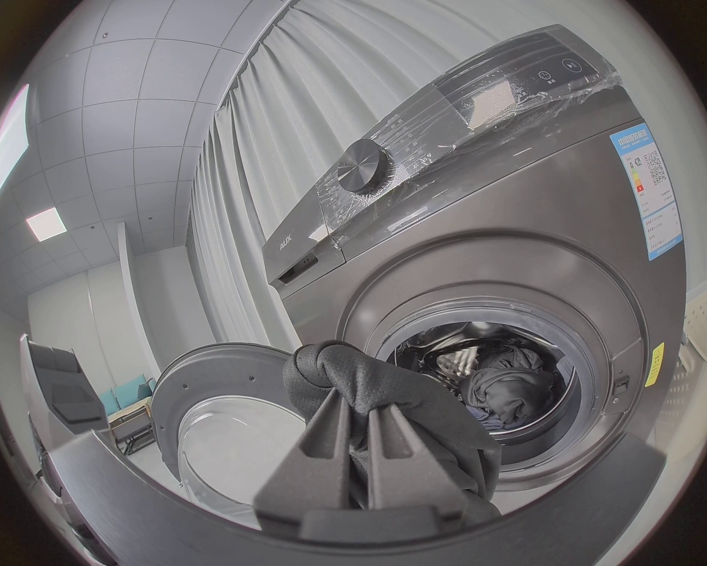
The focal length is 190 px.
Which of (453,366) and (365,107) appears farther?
(365,107)

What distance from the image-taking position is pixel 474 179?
0.449 feet

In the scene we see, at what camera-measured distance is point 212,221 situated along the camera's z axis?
1.530 meters

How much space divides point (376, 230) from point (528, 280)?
0.162 metres

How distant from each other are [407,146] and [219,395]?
43.2cm

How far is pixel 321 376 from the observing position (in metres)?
0.079

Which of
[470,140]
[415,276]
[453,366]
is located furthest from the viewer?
[453,366]

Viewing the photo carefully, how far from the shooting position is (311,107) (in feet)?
2.606

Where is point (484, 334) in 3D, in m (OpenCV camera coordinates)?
(0.335, 0.131, 0.425)

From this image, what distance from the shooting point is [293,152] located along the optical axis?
0.897 meters

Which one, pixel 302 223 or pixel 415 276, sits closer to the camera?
pixel 415 276

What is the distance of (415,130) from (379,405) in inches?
8.57

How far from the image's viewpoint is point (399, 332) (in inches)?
9.27

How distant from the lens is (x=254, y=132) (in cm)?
107.6

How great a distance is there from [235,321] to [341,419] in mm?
1925

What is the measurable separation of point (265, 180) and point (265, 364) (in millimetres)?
1207

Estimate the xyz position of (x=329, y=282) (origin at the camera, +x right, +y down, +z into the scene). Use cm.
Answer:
(-3.5, 0.0, 28.2)

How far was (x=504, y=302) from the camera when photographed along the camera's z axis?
0.155 metres

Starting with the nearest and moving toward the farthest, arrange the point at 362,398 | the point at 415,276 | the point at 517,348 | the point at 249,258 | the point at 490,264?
the point at 362,398 < the point at 490,264 < the point at 415,276 < the point at 517,348 < the point at 249,258

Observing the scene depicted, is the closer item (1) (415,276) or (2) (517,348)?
(1) (415,276)

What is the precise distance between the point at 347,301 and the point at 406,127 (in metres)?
0.224

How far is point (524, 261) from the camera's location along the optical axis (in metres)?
0.137

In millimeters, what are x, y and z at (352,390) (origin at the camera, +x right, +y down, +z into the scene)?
(0, 44, 72)
